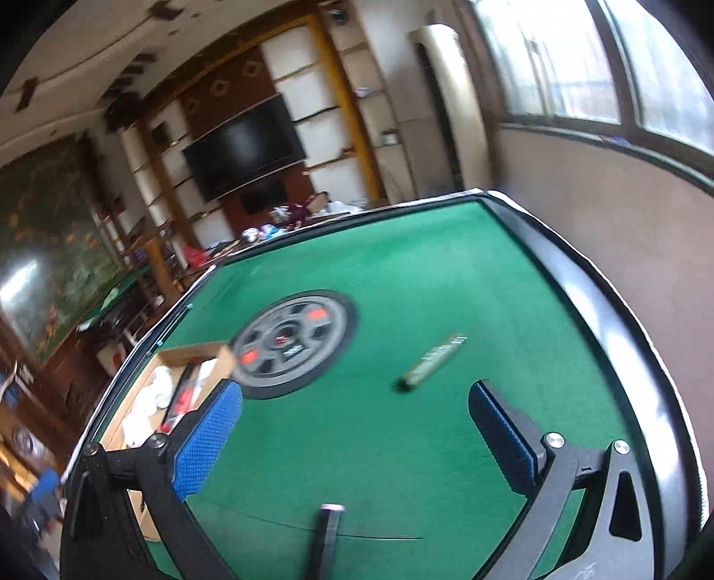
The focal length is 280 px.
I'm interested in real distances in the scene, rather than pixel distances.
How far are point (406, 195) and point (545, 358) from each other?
7.396ft

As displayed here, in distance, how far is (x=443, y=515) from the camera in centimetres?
14.9

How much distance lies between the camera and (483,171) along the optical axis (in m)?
1.733

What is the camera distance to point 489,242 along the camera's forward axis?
434 millimetres

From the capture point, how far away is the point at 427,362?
0.867ft

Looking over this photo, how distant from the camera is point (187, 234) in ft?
8.865

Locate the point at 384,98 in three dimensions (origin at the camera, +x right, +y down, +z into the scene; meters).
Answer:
(0.235, -1.626, 1.765)

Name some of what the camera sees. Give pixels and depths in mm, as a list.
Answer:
- tray (197,353): 380 mm

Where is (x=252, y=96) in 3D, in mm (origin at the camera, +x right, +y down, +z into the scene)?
(-947, -1874, 1871)

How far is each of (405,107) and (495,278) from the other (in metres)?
2.078

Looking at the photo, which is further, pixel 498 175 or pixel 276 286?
pixel 498 175

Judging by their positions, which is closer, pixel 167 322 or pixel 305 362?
pixel 305 362

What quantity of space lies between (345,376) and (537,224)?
422 millimetres

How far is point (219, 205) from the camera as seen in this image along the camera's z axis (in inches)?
100.89

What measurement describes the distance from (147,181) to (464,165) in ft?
10.945

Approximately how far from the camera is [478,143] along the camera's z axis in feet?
5.310

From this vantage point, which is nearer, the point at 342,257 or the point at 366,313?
the point at 366,313

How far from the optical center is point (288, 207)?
2.486m
